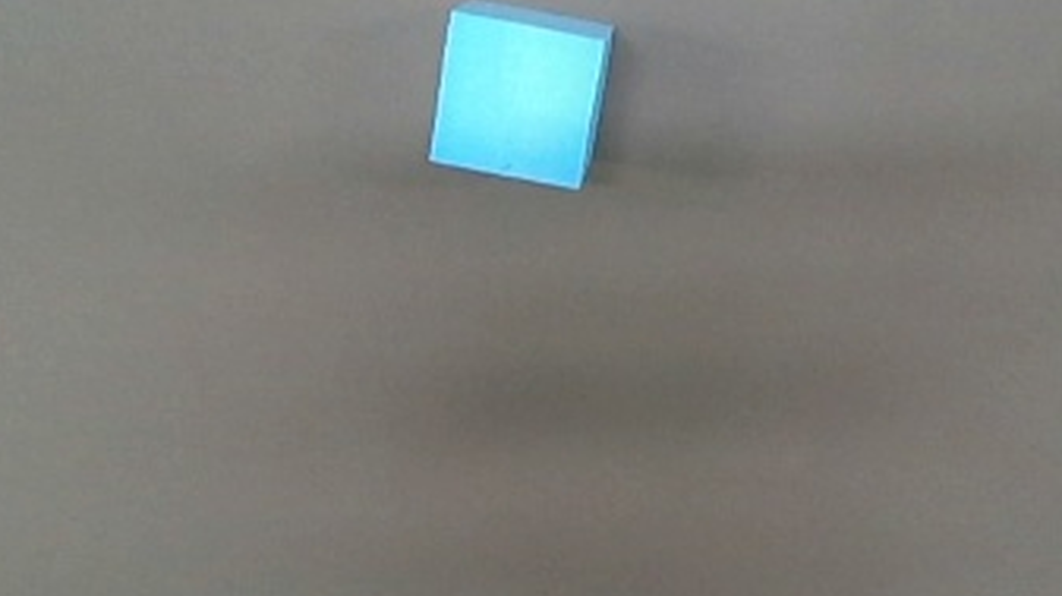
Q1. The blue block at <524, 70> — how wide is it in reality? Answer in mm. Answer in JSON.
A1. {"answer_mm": 62}

